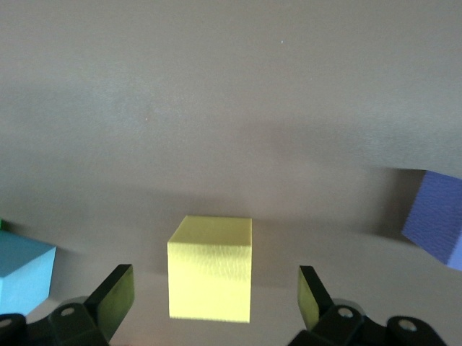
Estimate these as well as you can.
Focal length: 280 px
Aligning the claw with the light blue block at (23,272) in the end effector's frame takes 17 cm left and 3 cm down.
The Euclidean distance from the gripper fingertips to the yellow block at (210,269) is 4 cm.
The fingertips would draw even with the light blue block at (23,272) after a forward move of 7 cm.
